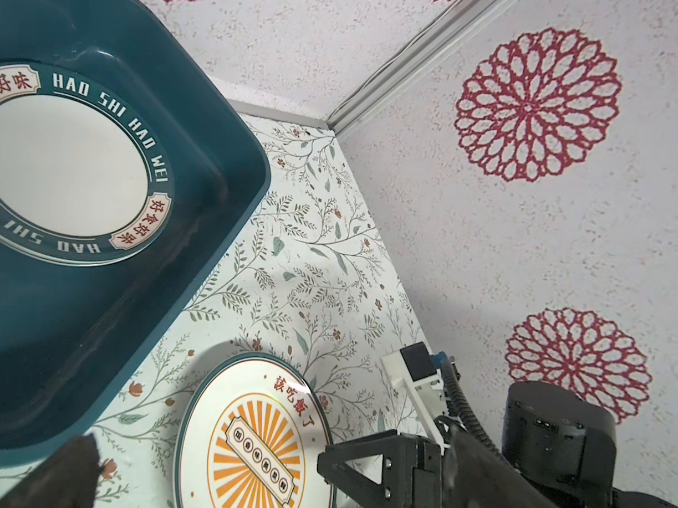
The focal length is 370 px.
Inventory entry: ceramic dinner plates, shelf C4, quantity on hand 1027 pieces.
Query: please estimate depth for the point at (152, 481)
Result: 26.5cm.
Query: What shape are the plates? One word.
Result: Round
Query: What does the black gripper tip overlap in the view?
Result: It overlaps the edge of the plate with the orange sunburst design.
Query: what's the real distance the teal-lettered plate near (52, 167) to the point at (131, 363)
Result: 18.2cm.
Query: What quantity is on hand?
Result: The quantity on hand is 1027 pieces.
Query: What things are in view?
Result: There are two plates, a dark teal tray, a floral-patterned surface, red flower designs on a pale wall, and parts of a black gripper.
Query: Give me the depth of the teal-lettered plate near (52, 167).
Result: 27.2cm.
